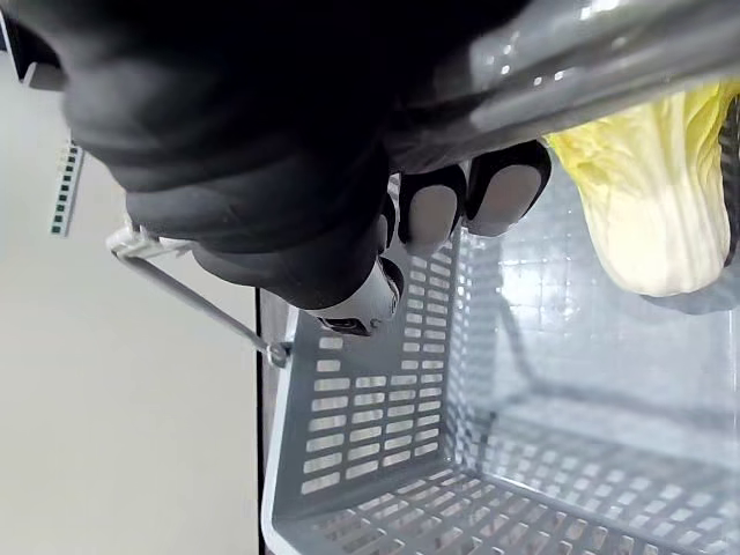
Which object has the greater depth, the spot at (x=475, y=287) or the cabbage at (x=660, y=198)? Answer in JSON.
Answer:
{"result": "spot at (x=475, y=287)"}
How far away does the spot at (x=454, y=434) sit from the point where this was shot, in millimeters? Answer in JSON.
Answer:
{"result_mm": 338}
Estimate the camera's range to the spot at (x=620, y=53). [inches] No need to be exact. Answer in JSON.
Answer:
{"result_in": 2}
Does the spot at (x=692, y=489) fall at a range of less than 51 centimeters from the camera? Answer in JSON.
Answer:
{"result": true}
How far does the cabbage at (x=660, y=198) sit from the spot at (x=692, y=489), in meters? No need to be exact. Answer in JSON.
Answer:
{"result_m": 0.19}
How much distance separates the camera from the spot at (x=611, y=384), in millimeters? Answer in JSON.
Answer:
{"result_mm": 259}
